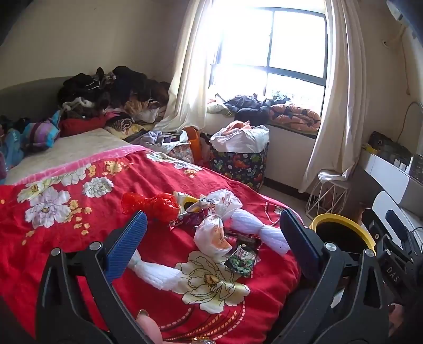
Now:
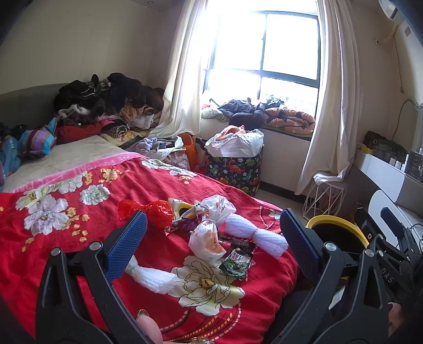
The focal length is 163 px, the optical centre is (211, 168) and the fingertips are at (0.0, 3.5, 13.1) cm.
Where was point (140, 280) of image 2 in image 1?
[144, 275]
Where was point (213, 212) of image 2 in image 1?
[219, 206]
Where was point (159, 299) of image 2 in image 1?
[162, 295]
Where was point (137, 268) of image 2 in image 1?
[140, 263]
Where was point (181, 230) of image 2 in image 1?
[186, 225]
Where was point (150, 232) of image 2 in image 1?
[154, 226]
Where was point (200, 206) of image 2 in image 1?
[206, 200]
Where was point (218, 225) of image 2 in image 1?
[224, 220]
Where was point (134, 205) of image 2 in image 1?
[138, 198]
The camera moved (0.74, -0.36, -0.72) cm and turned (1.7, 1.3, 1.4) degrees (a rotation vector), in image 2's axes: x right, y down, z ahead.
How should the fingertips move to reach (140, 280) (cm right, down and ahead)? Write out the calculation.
Match in image 1: (144, 275)
Lens distortion: too large to triangulate
Depth by eye ≈ 18.1 cm
Right of the camera ≈ -10.3 cm
Down from the camera ≈ 16.4 cm
Offset = (right, down, depth) − fingertips = (-10.3, 16.4, 18.1) − (0.0, 3.5, 13.1) = (-10.3, 12.9, 5.0) cm
If I closed now, would that point be between the fingertips? no
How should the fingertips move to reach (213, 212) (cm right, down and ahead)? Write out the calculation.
Match in image 1: (219, 206)
Lens distortion: small
With the camera's turn undone = (219, 206) rotated by (-1.7, -1.3, -1.4) degrees = (216, 211)
Disparity in x = 216 − 213 = 3 px, too small to triangulate
Depth by eye ≈ 33.7 cm
Right of the camera = (x − centre x) × depth / focal length = (213 − 211) × 33.7 / 163 = 0.4 cm
Down from the camera = (y − centre y) × depth / focal length = (212 − 168) × 33.7 / 163 = 9.1 cm
Offset = (right, down, depth) − fingertips = (0.4, 9.1, 33.7) − (0.0, 3.5, 13.1) = (0.4, 5.6, 20.6) cm
If I closed now, would that point be between the fingertips? no
